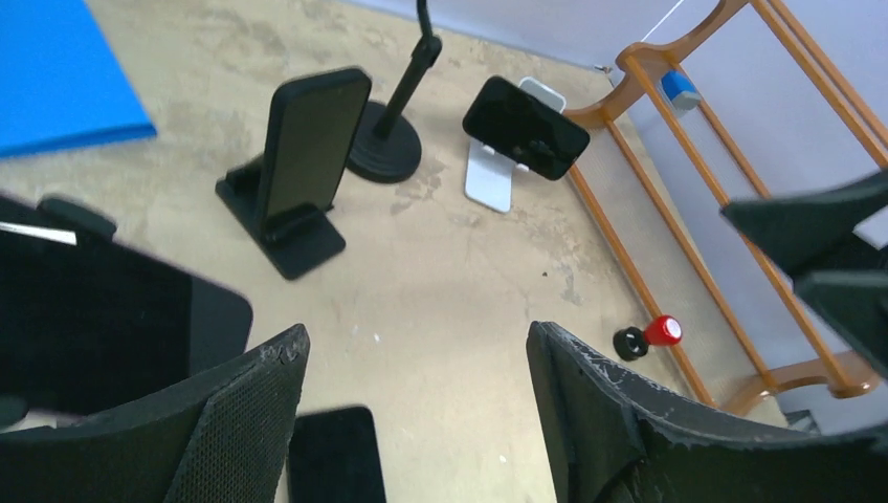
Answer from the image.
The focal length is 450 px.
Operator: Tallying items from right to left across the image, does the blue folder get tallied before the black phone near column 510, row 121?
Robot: no
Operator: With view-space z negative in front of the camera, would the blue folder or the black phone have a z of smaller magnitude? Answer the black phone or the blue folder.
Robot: the blue folder
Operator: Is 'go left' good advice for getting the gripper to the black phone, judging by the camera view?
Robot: no
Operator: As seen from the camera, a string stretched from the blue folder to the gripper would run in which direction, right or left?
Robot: right
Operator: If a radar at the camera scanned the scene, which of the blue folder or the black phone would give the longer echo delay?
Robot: the black phone
